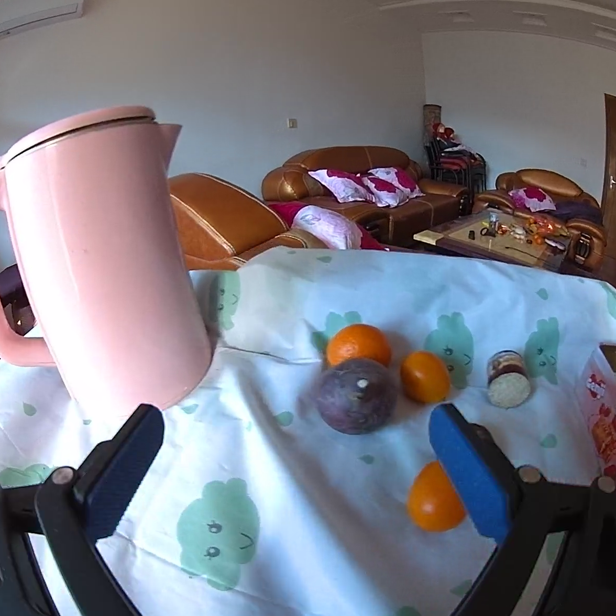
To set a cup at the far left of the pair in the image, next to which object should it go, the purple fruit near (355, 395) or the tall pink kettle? the tall pink kettle
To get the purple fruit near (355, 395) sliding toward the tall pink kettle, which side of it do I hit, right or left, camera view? right
